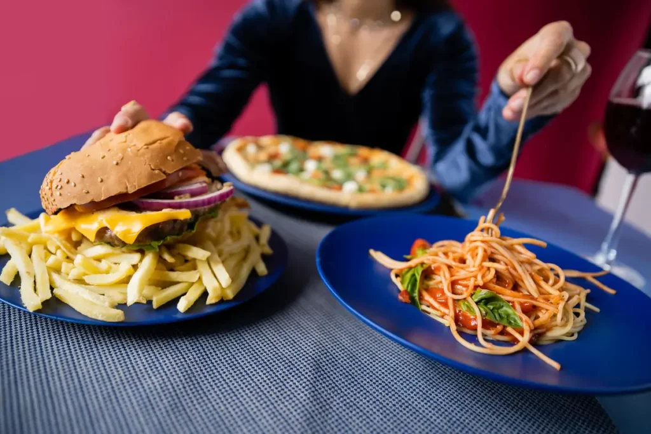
<question>Give an estimate of the overall length of the blue plate at (330, 209). Answer in cm.</question>
<answer>22</answer>
<question>between the pizza and the hamburger which is further from camera</question>
<answer>pizza</answer>
<question>Longest visible extent of the hamburger? Answer in cm.</question>
<answer>15</answer>
<question>I'm wondering how far the hamburger at (134, 190) is from the spaghetti at (493, 290). Answer in cm.</question>
<answer>28</answer>
